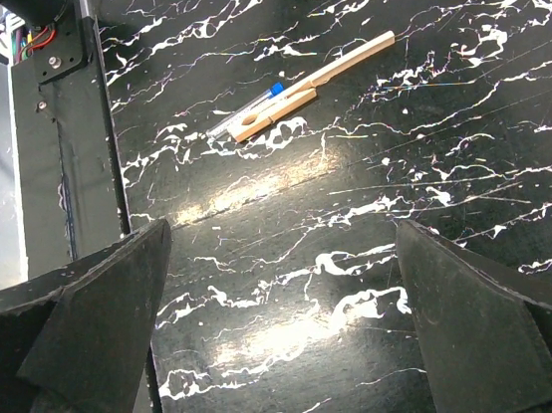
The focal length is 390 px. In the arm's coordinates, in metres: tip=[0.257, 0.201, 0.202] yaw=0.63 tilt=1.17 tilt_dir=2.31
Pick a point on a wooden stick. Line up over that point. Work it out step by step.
Wooden stick: pixel (301, 92)
Going straight down, the gripper lands at: (342, 263)
Error right in the picture: about -0.030 m
Error up in the picture: about 0.158 m
Picture right, in the arm's axes = (cos(yaw), sin(yaw)) = (cos(0.63), sin(0.63)) = (0.808, 0.589)
Picture up, in the arm's axes = (-sin(yaw), cos(yaw)) = (-0.589, 0.808)
Move = error right * picture right + error up * picture up = -0.030 * (0.808, 0.589) + 0.158 * (-0.589, 0.808) = (-0.117, 0.110) m
Goal = tip + move = (0.257, 0.201) + (-0.117, 0.110) = (0.140, 0.311) m
Distance to move = sqrt((-0.117)^2 + 0.110^2) = 0.161 m
Already lined up (within 0.02 m)? 0.161 >= 0.02, so no
